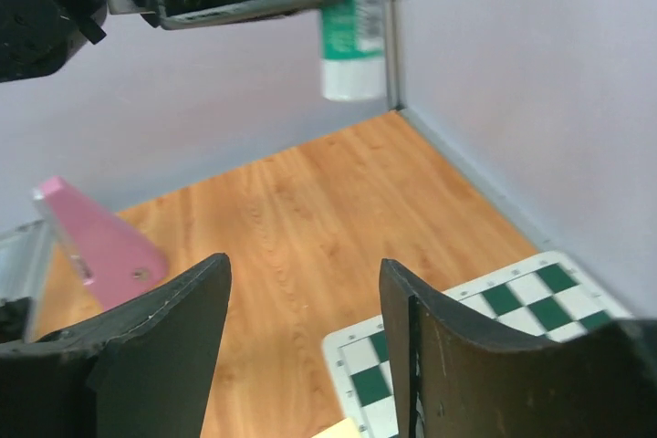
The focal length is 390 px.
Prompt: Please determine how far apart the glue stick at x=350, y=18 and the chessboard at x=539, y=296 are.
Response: 46.4 cm.

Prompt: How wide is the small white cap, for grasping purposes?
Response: 1.2 cm.

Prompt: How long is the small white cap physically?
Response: 1.9 cm.

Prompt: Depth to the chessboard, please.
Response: 46.6 cm.

